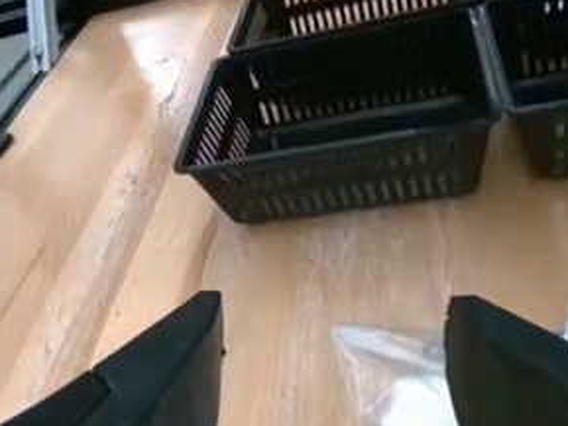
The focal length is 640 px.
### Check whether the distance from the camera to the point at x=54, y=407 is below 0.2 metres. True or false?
true

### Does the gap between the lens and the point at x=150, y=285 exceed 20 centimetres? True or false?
true

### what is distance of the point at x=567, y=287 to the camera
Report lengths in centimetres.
The point at x=567, y=287 appears at a camera distance of 26 centimetres.

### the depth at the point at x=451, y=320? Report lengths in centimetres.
The z-distance from the camera to the point at x=451, y=320 is 10 centimetres.

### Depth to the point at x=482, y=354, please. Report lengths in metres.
The distance from the camera to the point at x=482, y=354 is 0.09 metres.

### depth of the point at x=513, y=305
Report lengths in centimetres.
The point at x=513, y=305 sits 26 centimetres from the camera.

